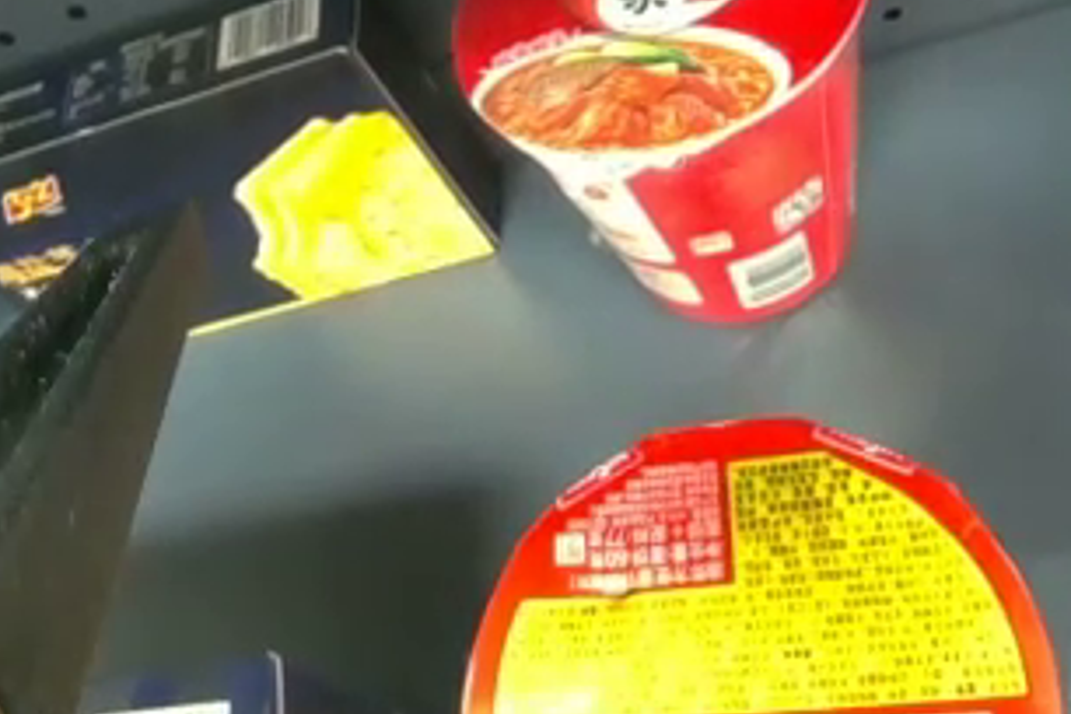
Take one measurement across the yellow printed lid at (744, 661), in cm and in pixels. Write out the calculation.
Physical span: about 9.4 cm
Edges: (470, 661), (1055, 661)
Span in the image = 1055 - 470 = 585 px
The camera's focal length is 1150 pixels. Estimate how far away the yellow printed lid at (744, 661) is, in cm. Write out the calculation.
Depth = focal length * physical span / span in the image = 1150 * 9.4 / 585 = 18.5 cm
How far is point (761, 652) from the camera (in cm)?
18.6
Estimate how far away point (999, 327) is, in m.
0.310
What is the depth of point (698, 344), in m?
0.339
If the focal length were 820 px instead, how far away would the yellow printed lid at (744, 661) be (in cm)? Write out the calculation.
Depth = focal length * physical span / span in the image = 820 * 9.4 / 585 = 13.2 cm
